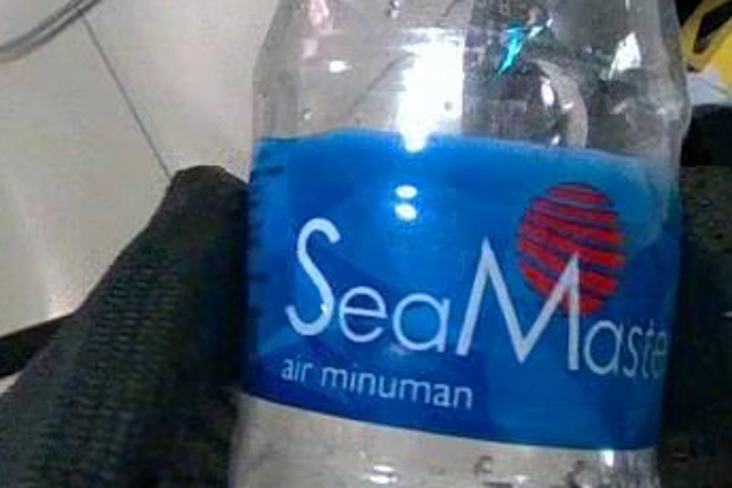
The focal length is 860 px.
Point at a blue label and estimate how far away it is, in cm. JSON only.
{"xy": [476, 287], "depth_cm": 7.0}
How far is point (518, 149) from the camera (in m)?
0.073
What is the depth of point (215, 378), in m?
0.074
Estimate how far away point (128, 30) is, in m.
0.811
